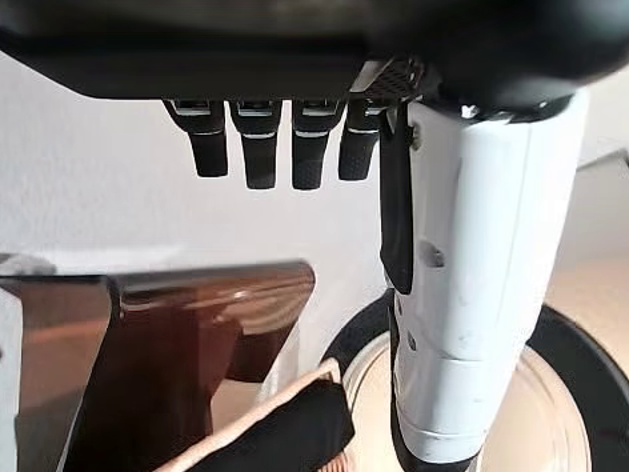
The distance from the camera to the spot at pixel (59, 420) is 23 in.
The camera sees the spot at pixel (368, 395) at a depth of 24 in.
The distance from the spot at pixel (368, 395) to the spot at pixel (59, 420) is 17 in.
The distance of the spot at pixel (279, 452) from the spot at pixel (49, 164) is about 21 in.
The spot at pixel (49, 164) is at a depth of 24 in.
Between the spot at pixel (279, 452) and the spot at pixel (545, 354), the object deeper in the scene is the spot at pixel (545, 354).
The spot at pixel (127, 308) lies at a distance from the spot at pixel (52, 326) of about 14 in.
